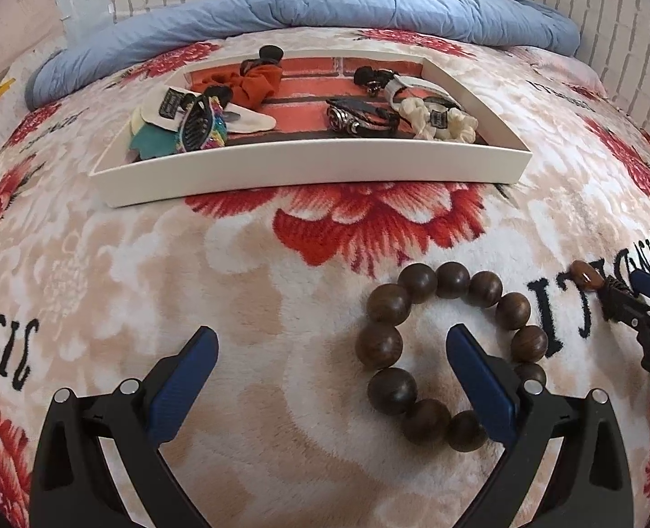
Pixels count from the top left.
<question>which is deeper the point at (251, 93) or the point at (526, 330)</question>
<answer>point at (251, 93)</answer>
<question>Next: depth of the point at (234, 107) minus depth of the point at (250, 419). I need it in m. Number only.</question>
<answer>0.102</answer>
<question>Tell me the distance from the viewpoint to the point at (540, 104). I need it in m. Number only.</question>
<answer>0.304</answer>
<question>From where this photo was taken, how far away is the point at (298, 358) in m? Number only.</question>
<answer>0.117</answer>
